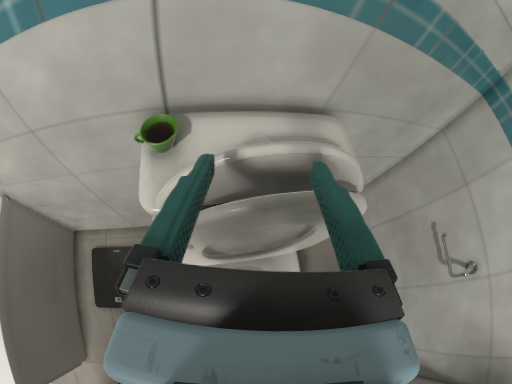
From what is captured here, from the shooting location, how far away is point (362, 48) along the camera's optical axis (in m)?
0.27

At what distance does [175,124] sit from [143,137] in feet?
0.16

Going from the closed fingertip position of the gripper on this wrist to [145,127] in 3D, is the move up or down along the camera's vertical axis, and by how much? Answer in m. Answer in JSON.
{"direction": "up", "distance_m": 0.075}

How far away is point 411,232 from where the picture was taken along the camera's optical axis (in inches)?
27.80

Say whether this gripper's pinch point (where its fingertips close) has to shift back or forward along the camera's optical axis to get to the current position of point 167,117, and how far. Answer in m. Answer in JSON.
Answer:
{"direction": "forward", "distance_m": 0.126}

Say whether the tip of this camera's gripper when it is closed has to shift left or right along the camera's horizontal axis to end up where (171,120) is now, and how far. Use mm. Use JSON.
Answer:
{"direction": "left", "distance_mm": 128}

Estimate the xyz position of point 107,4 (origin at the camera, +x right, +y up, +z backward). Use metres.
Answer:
(-0.169, 0.213, -0.145)

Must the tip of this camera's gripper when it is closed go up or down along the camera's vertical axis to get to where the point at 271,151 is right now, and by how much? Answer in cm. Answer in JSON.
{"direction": "up", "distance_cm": 2.2}

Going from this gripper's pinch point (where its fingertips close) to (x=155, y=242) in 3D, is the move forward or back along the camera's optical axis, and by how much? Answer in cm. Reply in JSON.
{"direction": "back", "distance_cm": 8.6}

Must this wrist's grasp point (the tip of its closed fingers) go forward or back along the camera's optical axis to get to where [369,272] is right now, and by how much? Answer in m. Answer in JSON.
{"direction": "back", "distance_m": 0.105}

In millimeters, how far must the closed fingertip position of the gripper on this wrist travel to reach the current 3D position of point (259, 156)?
57

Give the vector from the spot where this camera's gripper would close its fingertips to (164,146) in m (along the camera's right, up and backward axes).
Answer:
(-0.133, 0.045, -0.120)

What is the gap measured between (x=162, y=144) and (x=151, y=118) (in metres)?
0.05

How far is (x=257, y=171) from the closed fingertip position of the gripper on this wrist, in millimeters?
79

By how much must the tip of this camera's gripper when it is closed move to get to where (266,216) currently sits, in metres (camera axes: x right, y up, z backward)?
(0.005, -0.045, -0.064)

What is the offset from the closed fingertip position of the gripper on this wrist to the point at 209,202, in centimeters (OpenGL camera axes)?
(-6.8, -3.3, -12.3)

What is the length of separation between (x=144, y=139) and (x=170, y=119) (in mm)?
50

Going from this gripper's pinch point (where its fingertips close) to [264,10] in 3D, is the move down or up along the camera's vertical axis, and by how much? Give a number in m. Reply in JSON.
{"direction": "up", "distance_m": 0.204}

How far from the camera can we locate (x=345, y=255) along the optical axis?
0.299 feet

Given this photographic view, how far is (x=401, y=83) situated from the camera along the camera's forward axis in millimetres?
347
